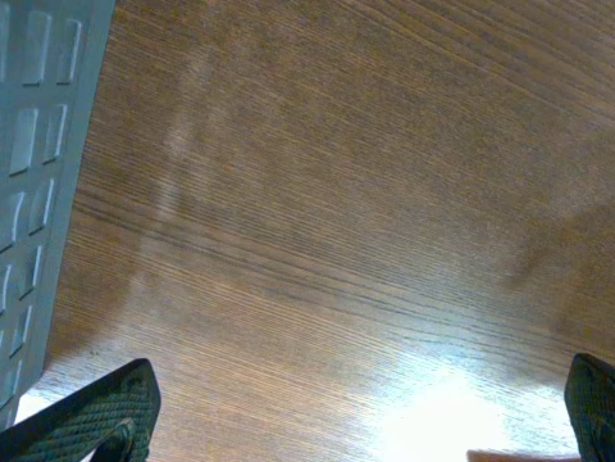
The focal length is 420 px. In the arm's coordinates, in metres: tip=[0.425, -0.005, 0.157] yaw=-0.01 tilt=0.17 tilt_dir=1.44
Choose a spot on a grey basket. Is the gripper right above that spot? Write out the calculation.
Grey basket: at (28, 42)
Going straight down, the gripper lands at: (359, 210)
Offset right in the picture ≈ -0.119 m
Offset up in the picture ≈ 0.081 m
Picture right, in the arm's axes = (cos(yaw), sin(yaw)) = (cos(-0.01), sin(-0.01)) = (1.000, -0.010)
Picture up, in the arm's axes = (-sin(yaw), cos(yaw)) = (0.010, 1.000)
Move = offset right × picture right + offset up × picture up = -0.119 × (1.000, -0.010) + 0.081 × (0.010, 1.000) = (-0.118, 0.082) m
Target = tip + move = (0.425, -0.005) + (-0.118, 0.082) = (0.307, 0.077) m
Length of the move = √((-0.118)² + 0.082²) = 0.144 m
Lined up (within 0.02 m)? 0.144 ≥ 0.02, so no
